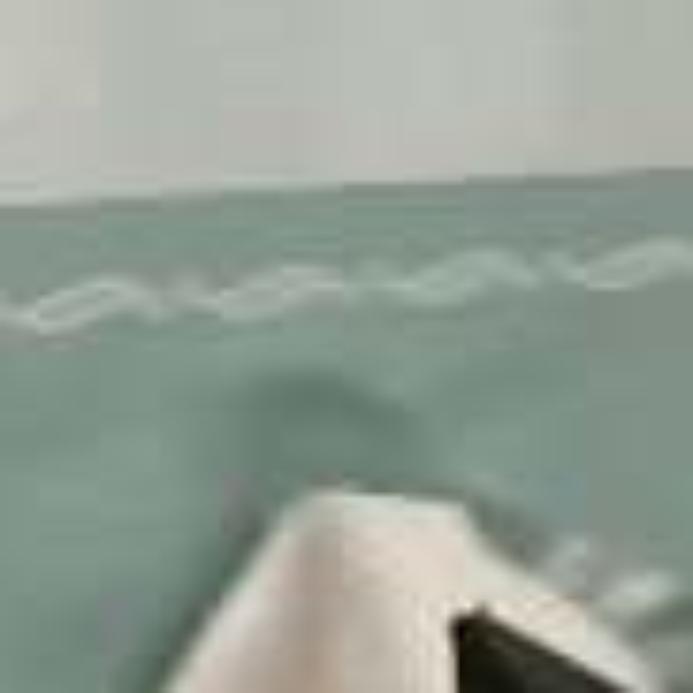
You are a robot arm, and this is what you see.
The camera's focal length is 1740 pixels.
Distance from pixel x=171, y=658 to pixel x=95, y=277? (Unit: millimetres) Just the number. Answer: 88
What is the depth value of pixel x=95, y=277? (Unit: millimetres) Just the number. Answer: 322
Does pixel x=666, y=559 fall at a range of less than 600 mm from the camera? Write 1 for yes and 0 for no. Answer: 1
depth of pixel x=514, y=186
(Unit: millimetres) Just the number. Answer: 344
